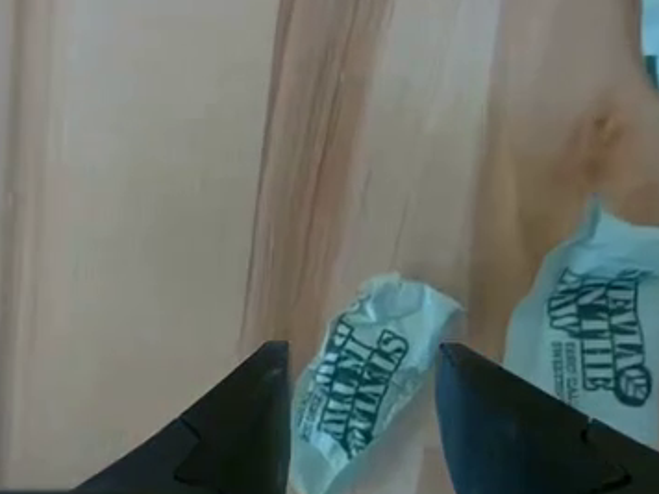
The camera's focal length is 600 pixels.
Query: In the picture from the camera on the wrist, what's the up/down difference between the pale green wrapper at x=365, y=372 and the gripper's direction line?
Result: 0.8 centimeters down.
